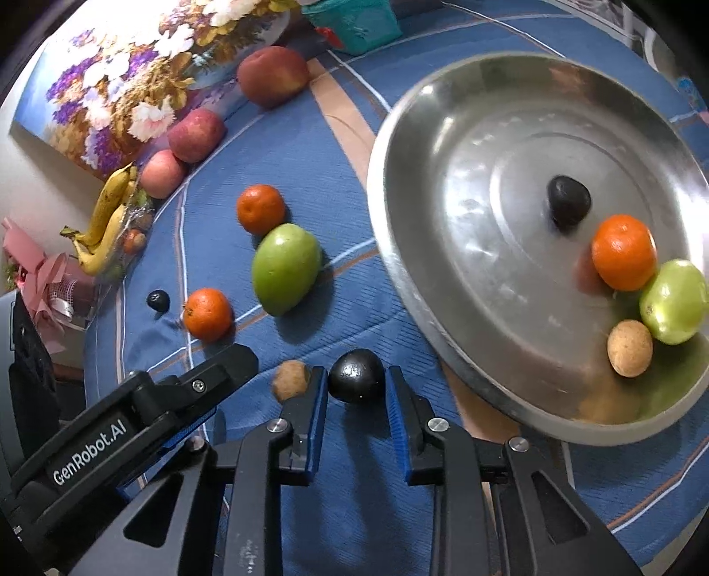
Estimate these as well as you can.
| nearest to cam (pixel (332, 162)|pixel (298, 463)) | pixel (298, 463) |
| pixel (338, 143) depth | 175mm |
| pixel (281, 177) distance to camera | 195mm |
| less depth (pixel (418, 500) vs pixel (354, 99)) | pixel (418, 500) |
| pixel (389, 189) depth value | 122mm |
